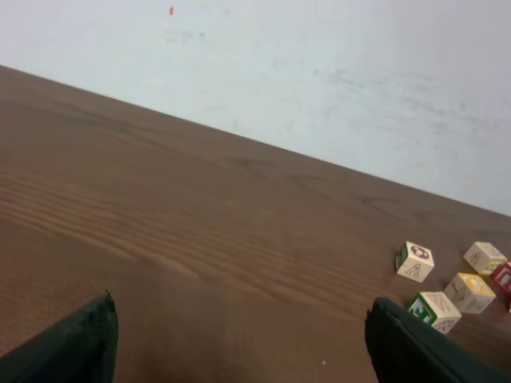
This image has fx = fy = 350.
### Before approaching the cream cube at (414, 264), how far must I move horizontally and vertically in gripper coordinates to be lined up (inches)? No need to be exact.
8 right and 7 down

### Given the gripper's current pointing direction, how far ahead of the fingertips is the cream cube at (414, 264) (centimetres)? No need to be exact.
24

